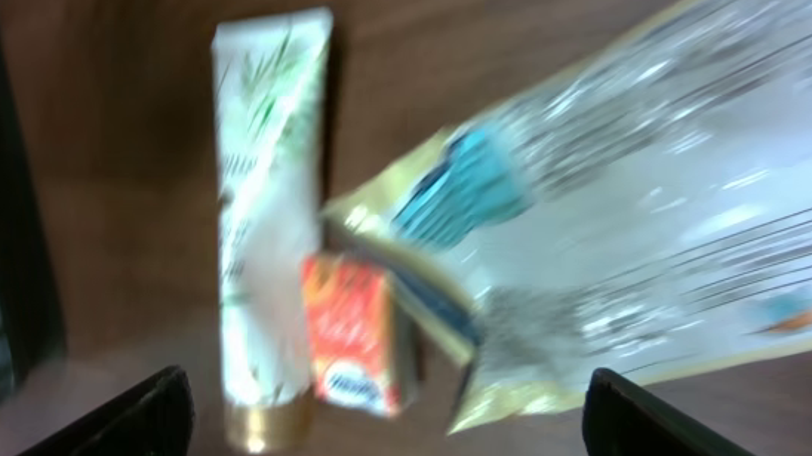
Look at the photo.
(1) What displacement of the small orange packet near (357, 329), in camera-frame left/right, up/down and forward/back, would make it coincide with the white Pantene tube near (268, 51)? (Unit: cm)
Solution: Left by 4.0cm, then up by 12.6cm, then back by 0.3cm.
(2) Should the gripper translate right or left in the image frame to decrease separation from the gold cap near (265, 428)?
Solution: Left.
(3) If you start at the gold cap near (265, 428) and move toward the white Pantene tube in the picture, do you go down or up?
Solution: Up.
